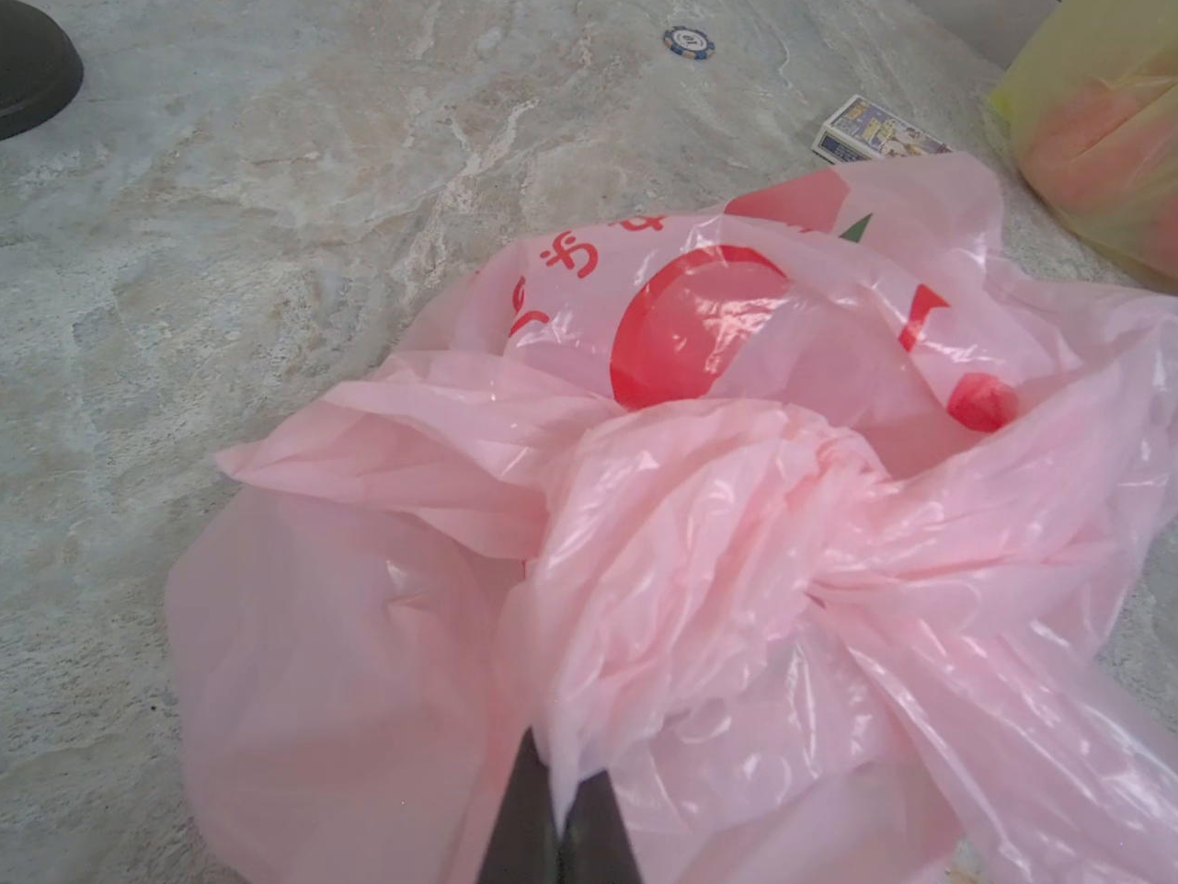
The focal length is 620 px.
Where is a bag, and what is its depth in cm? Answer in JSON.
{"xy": [753, 450], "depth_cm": 11.0}
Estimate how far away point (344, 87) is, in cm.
36.3
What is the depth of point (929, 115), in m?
0.47
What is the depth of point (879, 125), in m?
0.43
